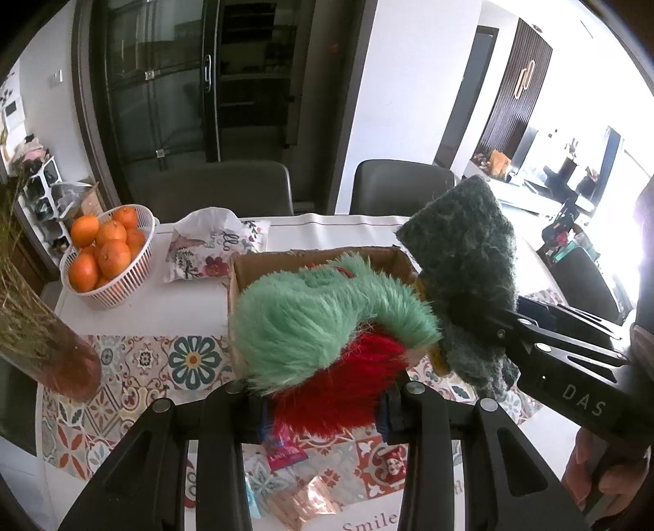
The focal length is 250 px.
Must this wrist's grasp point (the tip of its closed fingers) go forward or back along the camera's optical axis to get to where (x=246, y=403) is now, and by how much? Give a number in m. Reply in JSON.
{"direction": "back", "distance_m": 0.057}

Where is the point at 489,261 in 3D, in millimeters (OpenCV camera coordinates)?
(90, -9, 116)

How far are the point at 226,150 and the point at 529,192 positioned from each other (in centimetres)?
356.0

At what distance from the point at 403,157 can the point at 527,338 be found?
1569mm

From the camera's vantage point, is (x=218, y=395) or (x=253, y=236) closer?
(x=218, y=395)

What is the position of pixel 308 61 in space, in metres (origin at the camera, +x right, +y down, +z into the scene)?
(-0.087, -1.203, 1.010)

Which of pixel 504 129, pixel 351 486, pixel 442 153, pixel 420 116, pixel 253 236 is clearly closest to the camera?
pixel 351 486

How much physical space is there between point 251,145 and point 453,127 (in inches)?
96.07

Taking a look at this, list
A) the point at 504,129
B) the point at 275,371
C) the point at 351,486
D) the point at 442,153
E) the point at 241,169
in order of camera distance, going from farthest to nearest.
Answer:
the point at 442,153 → the point at 504,129 → the point at 241,169 → the point at 351,486 → the point at 275,371

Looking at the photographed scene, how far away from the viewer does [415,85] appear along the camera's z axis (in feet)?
3.264

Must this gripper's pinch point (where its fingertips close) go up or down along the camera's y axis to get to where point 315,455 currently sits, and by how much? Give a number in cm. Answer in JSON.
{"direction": "down", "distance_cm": 21.6}

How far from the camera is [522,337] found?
0.272 feet

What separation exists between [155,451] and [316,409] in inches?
2.04

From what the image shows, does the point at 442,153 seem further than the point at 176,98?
Yes

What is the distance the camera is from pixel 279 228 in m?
0.560

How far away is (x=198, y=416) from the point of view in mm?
67

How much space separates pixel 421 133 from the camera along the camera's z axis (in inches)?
49.36

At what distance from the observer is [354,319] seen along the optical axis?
0.073 metres

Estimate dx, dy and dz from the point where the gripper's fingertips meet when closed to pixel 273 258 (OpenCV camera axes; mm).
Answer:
(-63, -59, 180)

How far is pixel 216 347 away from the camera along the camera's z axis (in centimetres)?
37.1

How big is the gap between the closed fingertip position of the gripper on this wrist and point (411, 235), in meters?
0.076

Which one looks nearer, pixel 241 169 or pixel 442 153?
pixel 241 169

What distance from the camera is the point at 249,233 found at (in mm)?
459

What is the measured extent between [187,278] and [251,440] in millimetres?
428

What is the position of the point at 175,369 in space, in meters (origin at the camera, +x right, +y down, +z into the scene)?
(-0.239, 0.147, 0.334)

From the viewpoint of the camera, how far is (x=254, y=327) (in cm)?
6.9

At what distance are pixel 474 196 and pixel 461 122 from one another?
3209 mm
